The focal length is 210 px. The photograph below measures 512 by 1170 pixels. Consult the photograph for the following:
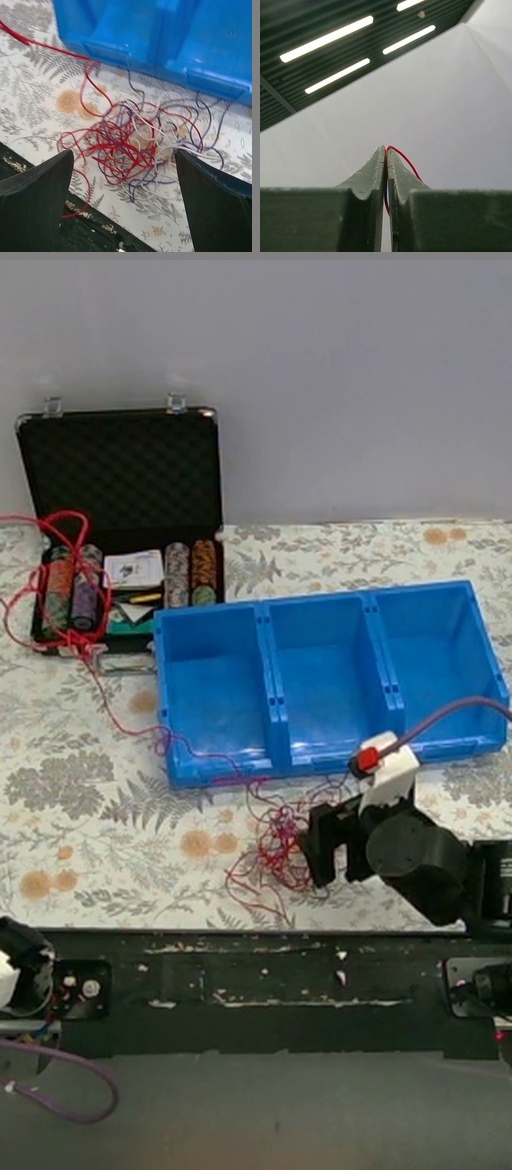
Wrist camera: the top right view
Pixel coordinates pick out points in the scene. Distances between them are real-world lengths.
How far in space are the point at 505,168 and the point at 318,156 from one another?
787 millimetres

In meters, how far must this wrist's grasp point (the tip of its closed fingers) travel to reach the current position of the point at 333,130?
0.689

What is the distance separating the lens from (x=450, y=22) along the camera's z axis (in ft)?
14.129

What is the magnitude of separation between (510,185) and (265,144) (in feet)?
3.305

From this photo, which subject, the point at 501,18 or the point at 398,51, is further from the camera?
the point at 398,51

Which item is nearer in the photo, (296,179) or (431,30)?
(296,179)

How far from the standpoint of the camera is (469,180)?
85.1 cm

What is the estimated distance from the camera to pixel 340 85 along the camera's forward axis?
3.649m

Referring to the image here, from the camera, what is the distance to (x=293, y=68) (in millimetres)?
2473

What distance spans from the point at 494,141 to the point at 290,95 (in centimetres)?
276.9

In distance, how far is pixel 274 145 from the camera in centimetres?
76.7

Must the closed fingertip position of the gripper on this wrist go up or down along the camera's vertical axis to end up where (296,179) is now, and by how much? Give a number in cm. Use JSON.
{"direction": "down", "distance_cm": 17.6}

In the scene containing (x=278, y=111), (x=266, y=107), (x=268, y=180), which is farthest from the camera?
(x=278, y=111)

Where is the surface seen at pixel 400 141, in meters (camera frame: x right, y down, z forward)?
(0.059, 0.063, 0.840)

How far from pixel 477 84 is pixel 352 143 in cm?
62.8

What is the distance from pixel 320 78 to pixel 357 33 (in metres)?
0.858

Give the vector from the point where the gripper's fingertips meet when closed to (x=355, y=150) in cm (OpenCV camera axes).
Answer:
(-11.8, 7.8, 65.7)

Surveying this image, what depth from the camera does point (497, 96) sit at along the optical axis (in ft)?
3.117

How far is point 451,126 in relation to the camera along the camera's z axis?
88.7 cm

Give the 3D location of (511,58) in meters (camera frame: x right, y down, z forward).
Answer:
(0.543, -0.291, 0.881)

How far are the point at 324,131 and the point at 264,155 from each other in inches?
9.11

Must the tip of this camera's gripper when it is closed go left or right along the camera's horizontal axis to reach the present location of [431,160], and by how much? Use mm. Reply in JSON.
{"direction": "right", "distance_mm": 189}

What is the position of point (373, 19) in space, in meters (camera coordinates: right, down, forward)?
(-0.160, -1.377, 2.665)

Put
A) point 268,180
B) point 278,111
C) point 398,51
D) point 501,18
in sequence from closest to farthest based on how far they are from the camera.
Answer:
point 268,180, point 501,18, point 278,111, point 398,51

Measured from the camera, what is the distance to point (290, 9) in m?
1.805

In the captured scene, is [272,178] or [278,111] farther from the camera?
[278,111]

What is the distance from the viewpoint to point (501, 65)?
0.942m
